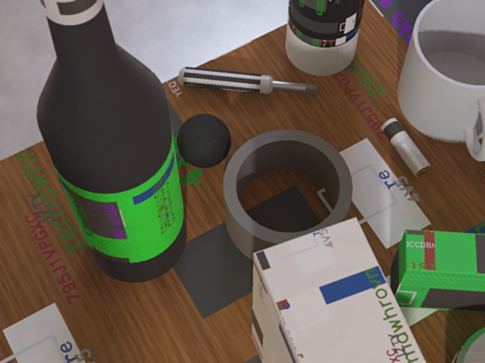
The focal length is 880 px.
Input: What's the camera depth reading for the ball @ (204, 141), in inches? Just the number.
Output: 26.3
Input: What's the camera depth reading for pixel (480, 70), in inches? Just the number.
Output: 29.1
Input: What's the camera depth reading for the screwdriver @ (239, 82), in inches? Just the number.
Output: 28.5
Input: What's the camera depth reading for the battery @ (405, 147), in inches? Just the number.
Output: 27.4
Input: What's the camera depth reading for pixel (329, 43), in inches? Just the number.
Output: 27.6
